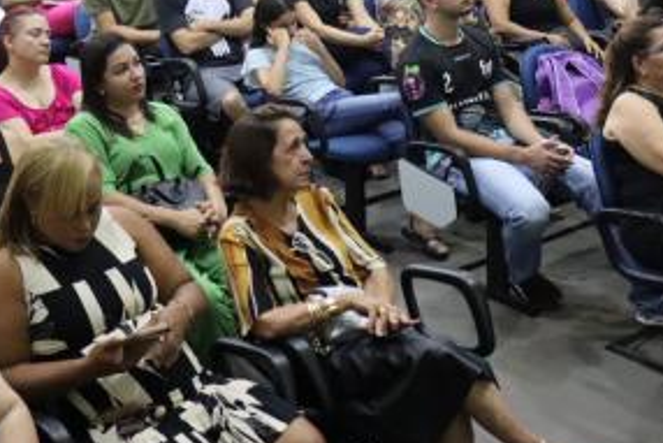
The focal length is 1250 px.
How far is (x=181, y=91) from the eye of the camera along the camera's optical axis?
534 cm

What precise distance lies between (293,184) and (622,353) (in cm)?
156

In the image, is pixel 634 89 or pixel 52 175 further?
pixel 634 89

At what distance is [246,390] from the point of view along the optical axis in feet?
8.79

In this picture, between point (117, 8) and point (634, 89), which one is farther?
point (117, 8)

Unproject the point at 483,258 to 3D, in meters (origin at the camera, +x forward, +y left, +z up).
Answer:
(4.77, -0.58, -0.14)

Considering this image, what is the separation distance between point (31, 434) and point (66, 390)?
0.23 meters

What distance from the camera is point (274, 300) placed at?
2907 mm

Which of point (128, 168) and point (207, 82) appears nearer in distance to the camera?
point (128, 168)

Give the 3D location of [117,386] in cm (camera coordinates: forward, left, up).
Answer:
(262, 44, -34)

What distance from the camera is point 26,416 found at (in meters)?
2.34

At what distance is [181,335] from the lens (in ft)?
8.87

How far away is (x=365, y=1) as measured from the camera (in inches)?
244

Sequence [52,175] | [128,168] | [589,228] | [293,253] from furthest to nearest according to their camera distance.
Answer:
[589,228] > [128,168] > [293,253] > [52,175]

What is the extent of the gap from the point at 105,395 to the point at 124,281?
9.4 inches

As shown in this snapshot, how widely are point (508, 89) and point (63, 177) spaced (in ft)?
7.60

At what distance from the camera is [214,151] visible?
5361mm

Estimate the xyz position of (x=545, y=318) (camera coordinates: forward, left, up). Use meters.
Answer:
(4.29, -0.74, -0.33)

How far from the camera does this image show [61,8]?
6.15 meters

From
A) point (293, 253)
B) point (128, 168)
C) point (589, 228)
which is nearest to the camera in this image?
point (293, 253)

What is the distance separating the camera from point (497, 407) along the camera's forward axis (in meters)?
2.83

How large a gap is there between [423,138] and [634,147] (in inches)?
37.4

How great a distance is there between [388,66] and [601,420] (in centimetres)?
236
